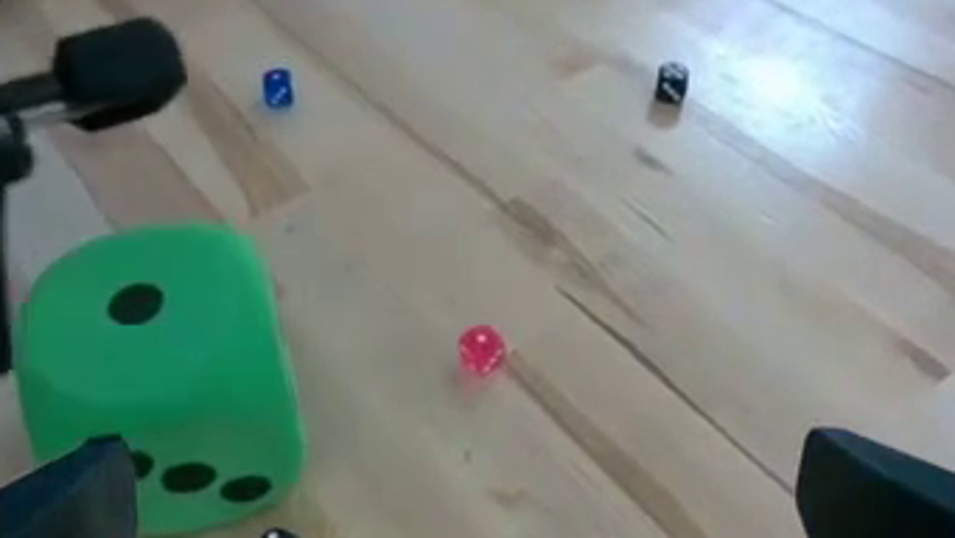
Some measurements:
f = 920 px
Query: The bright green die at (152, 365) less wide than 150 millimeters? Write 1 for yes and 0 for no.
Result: 1
